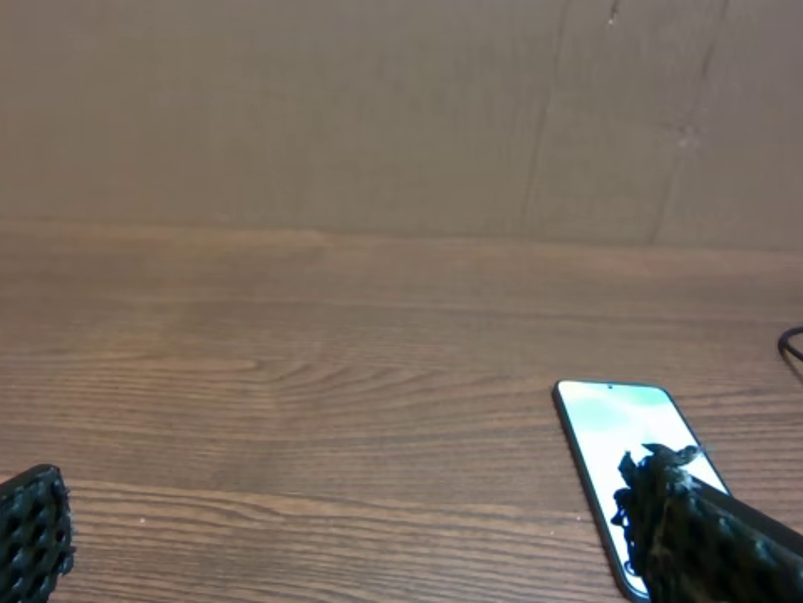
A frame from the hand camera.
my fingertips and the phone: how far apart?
31.3 cm
